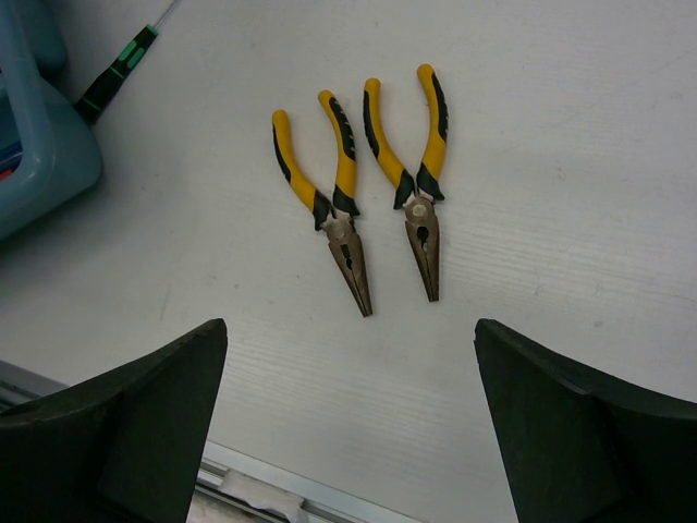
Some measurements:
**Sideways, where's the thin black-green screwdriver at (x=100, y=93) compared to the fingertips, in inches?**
8.4 to the left

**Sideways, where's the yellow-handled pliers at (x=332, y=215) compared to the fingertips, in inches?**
0.5 to the left

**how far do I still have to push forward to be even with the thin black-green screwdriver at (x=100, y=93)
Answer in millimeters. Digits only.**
275

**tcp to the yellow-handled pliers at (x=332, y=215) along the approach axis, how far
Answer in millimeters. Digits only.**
143

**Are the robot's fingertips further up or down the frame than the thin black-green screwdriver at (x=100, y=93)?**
down

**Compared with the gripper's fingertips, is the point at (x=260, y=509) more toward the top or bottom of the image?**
bottom

